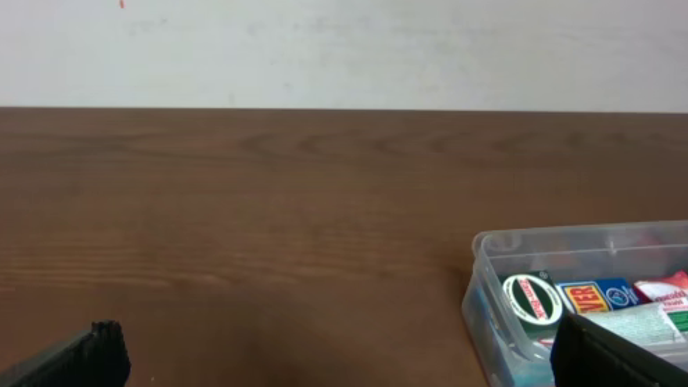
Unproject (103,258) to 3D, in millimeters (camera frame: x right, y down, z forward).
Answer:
(-265, 72, 486)

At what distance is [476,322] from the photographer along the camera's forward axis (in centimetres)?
44.5

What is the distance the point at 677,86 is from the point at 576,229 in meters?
0.548

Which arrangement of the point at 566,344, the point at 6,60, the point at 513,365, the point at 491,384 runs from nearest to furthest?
1. the point at 566,344
2. the point at 513,365
3. the point at 491,384
4. the point at 6,60

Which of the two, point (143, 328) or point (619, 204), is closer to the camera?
point (143, 328)

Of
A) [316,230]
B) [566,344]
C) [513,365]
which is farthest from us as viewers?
[316,230]

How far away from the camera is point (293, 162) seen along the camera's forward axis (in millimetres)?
639

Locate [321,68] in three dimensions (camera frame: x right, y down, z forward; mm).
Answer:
(-37, -196, 701)

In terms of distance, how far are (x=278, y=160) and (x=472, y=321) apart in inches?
13.28

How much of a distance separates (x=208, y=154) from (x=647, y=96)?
2.503ft

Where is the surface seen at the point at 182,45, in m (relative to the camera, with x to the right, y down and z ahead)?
(-0.239, -0.219, 0.650)

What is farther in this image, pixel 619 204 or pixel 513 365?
pixel 619 204

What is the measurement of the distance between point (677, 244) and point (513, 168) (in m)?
0.238

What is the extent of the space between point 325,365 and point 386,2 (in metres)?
0.497

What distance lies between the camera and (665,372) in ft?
0.230

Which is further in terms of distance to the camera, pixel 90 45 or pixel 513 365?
pixel 90 45

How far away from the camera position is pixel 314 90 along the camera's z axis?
72.5 centimetres

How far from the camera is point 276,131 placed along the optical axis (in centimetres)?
69.1

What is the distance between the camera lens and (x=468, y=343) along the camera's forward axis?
45.4 centimetres

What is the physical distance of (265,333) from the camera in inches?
17.30

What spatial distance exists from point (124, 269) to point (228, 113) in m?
0.324

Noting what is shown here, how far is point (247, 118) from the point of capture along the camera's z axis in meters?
0.709

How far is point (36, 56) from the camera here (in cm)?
63.3
